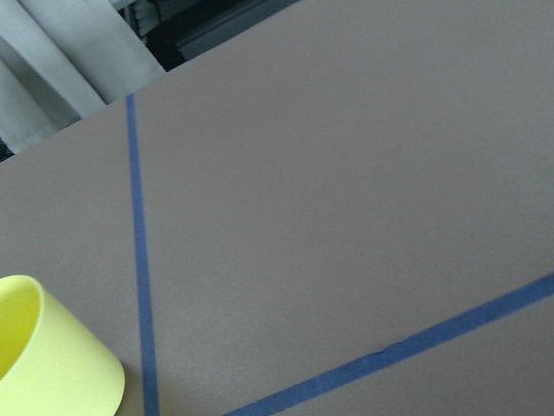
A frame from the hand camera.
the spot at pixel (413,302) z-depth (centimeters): 25.3
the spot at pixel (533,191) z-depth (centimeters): 26.8
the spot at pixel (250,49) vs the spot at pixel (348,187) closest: spot at pixel (348,187)
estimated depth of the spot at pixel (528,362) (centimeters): 21.3
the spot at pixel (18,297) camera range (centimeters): 26.2
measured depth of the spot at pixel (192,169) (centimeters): 40.4
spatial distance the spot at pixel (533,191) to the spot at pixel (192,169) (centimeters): 25.6
